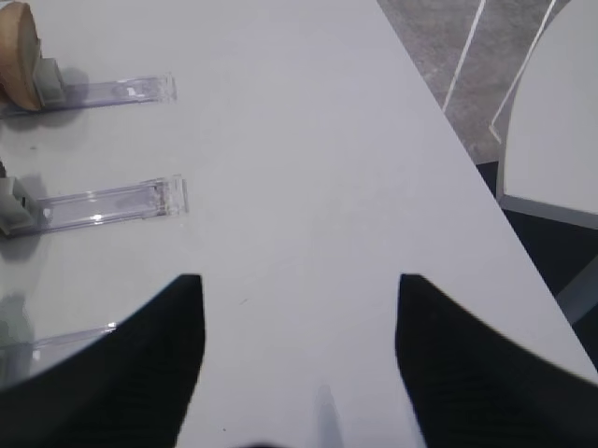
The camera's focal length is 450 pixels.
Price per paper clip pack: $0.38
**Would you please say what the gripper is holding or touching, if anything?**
The gripper does not appear to be holding anything.

**Which of these is closer to the viewer: the spot at pixel <57, 107> or the spot at pixel <49, 371>?**
spot at pixel <49, 371>

**Looking at this photo, what's the depth of the spot at pixel <548, 69> (metres)? A rough figure will do.**
0.60

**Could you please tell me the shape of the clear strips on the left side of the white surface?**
Long and rectangular

**Determine whether the spot at <551, 122> or the spot at pixel <121, 197> is closer to the camera.**
spot at pixel <121, 197>

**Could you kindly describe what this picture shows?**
A white tabletop with clear strips along its left side is seen from above, with dark, blurry gripper fingers at the bottom and another white surface at the upper right.

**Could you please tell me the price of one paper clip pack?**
$0.38

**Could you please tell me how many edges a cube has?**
Twelve edges

